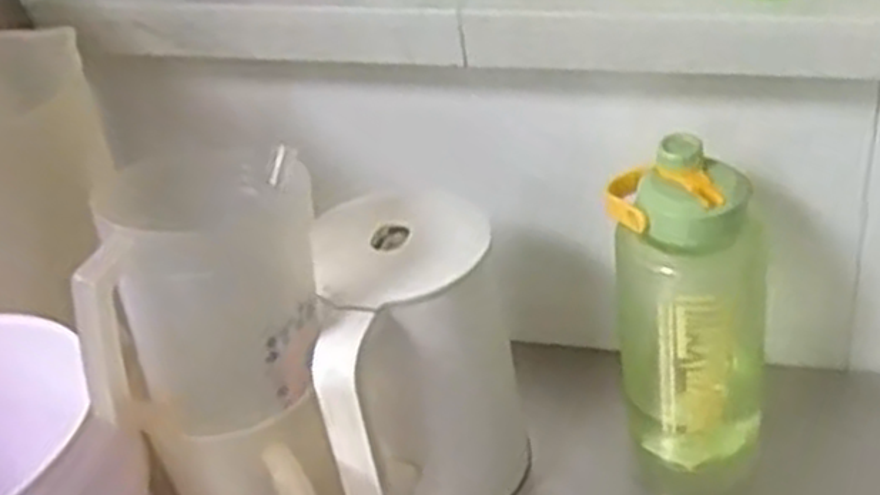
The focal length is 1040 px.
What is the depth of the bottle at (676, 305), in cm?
80.0
